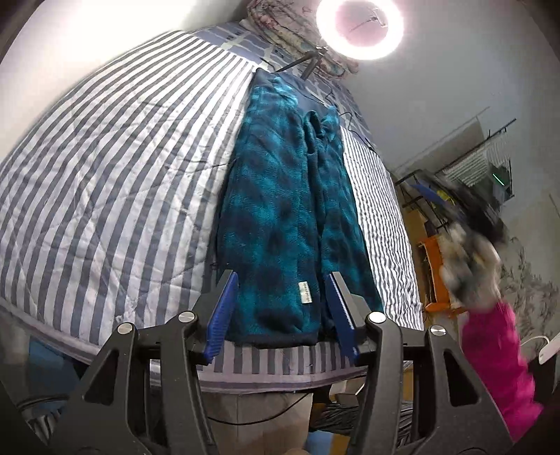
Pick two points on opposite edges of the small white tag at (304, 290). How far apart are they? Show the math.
Real size ≈ 2.9 cm
Endpoints: (302, 281), (307, 303)
Size in pixels = √((307 − 302)² + (303 − 281)²) = 23 px
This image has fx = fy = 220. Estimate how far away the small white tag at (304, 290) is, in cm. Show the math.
Depth = focal length × real size / size in pixels = 220 × 2.9 / 23 = 27.7 cm
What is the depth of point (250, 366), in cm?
20.7
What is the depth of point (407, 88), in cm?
150.8
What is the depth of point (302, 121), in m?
0.439
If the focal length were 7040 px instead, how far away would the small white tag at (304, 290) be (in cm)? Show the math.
Depth = focal length × real size / size in pixels = 7040 × 2.9 / 23 = 887.7 cm
